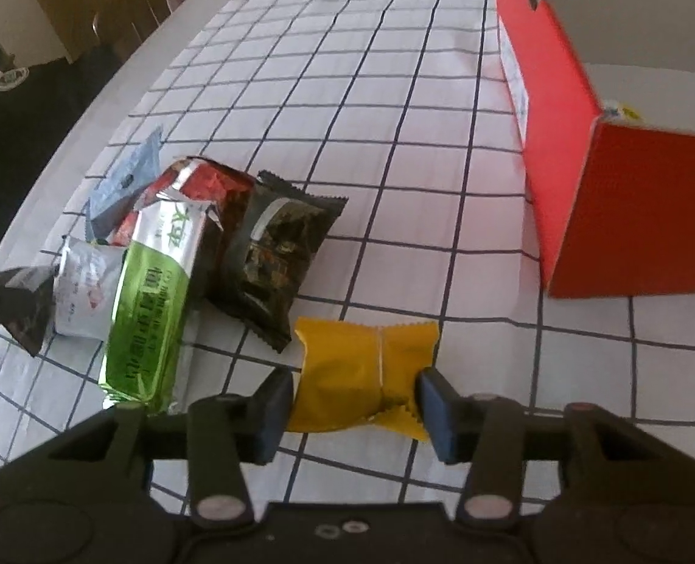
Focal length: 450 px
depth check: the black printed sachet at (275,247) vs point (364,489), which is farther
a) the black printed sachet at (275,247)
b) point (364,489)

a)

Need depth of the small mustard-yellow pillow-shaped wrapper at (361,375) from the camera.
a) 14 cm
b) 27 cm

a)

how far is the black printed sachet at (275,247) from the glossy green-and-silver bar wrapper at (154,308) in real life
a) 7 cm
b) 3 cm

a)

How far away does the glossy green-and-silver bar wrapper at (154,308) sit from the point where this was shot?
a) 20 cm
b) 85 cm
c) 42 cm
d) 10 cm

a)

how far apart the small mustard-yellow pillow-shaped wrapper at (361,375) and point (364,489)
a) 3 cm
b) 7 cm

b)

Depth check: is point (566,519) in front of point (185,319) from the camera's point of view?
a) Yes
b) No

a)

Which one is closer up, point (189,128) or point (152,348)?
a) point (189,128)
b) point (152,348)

b)

